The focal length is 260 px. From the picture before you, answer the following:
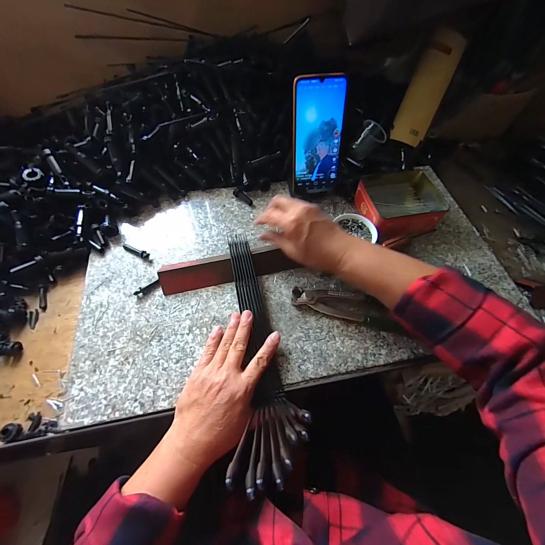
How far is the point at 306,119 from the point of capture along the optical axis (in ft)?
1.253

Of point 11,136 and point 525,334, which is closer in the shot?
point 525,334

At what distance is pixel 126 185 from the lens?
41.6 cm

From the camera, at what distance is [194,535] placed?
373 mm

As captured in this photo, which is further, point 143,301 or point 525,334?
point 143,301

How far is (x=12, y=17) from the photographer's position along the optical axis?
20.17 inches

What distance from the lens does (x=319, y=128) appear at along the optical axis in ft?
1.287

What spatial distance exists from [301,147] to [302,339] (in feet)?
0.964

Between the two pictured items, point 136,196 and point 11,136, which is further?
point 11,136

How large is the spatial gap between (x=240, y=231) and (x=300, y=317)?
0.583 ft

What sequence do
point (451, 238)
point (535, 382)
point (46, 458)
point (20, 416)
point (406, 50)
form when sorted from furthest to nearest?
point (46, 458), point (406, 50), point (451, 238), point (20, 416), point (535, 382)

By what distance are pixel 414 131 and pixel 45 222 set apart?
2.256 feet

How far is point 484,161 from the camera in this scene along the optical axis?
1.954ft

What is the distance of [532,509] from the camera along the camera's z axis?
18.2cm

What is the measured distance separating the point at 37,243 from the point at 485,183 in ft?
2.767

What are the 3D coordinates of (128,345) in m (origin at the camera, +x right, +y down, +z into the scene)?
(-0.187, 0.095, 0.332)

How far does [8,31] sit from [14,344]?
2.080 feet

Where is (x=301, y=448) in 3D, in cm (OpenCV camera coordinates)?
(5.2, 31.5, 45.9)

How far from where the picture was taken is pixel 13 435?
0.973 ft

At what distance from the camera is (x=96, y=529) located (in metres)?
0.222

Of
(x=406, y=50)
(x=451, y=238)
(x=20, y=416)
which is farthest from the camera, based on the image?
(x=406, y=50)

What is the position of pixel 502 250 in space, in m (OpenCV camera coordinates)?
(0.414, -0.040, 0.461)

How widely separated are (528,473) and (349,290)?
0.241 metres
